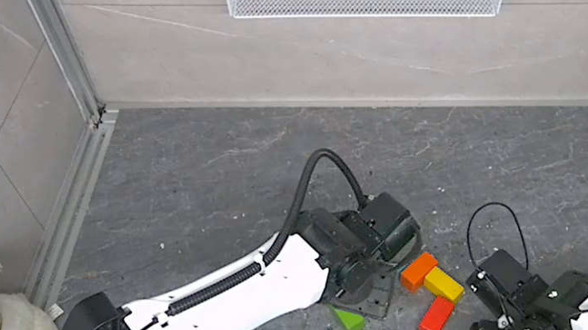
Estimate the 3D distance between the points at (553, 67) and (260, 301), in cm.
89.0
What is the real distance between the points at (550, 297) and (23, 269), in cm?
88.2
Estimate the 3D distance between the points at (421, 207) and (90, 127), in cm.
71.2
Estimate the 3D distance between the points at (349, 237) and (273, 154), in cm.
57.1
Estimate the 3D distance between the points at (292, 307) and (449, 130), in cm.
69.9
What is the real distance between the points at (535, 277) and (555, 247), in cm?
34.4
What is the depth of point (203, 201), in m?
1.089
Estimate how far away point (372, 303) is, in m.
0.746
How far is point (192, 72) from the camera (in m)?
1.219
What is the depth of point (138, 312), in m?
0.472
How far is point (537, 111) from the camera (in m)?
1.237
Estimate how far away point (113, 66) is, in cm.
120.7
